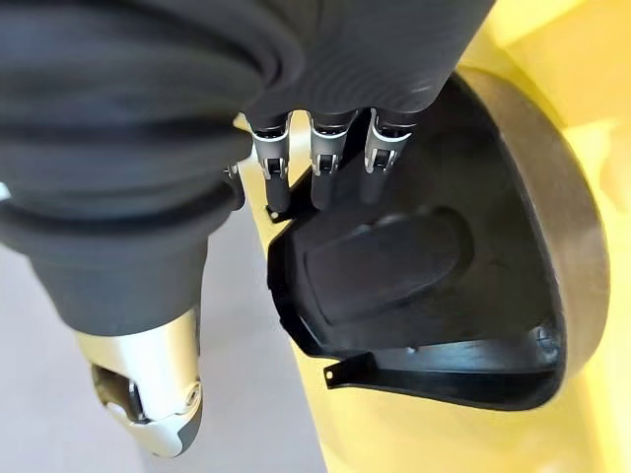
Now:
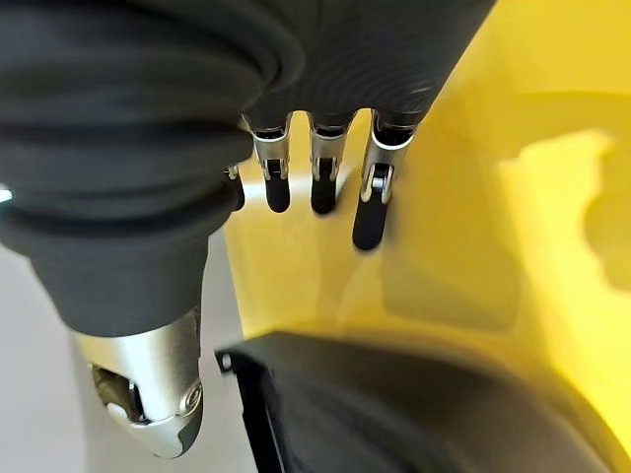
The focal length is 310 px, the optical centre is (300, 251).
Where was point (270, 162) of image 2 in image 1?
on the gripper
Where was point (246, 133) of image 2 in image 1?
on the gripper
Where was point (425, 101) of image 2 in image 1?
on the gripper
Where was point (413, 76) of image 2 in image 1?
on the gripper
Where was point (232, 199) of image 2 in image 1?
on the gripper
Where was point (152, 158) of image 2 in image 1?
on the gripper
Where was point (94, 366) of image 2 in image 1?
on the gripper
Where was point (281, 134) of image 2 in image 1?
on the gripper
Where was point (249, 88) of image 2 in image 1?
on the gripper
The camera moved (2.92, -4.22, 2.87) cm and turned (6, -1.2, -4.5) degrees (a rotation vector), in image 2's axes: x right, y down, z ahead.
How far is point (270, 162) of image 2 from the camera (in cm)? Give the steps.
In image 1: it moves with the camera, so can't triangulate
Estimated depth ≈ 15.1 cm
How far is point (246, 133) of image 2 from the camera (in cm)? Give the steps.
In image 1: it moves with the camera, so can't triangulate
Estimated depth ≈ 6.5 cm
